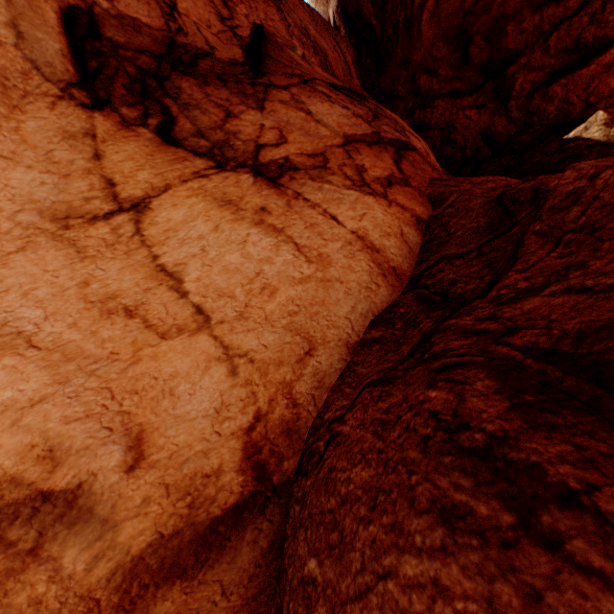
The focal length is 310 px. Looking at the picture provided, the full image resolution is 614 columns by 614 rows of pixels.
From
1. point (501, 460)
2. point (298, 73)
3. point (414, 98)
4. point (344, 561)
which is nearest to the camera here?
point (501, 460)

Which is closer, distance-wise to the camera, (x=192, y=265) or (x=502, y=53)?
(x=192, y=265)

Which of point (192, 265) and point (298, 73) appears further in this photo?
point (298, 73)

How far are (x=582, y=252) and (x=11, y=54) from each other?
227 inches

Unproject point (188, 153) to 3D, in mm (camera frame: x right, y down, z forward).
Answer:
(-1508, -1959, 3906)

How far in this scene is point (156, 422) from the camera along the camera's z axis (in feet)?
9.20

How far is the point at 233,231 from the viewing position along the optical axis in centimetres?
350

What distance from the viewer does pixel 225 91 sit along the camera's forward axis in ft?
15.8

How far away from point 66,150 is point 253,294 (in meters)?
2.70

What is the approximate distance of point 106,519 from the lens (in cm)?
263

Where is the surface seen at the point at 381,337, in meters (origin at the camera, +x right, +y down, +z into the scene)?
(0.80, 0.33, 3.30)

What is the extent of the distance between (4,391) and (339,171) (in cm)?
430

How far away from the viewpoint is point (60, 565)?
8.42 feet

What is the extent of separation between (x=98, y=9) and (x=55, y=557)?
629cm

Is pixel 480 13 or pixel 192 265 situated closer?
pixel 192 265

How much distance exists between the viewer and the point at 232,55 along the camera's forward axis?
559 centimetres

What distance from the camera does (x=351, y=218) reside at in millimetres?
3912

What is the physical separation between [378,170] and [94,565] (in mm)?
5484

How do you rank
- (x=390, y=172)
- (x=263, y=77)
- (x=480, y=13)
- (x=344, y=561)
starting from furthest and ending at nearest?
(x=480, y=13)
(x=263, y=77)
(x=390, y=172)
(x=344, y=561)

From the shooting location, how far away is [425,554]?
1.38 m

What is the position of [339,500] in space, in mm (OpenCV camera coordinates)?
(228, 1369, 2174)

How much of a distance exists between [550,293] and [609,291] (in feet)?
0.96

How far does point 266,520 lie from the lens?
9.82 ft
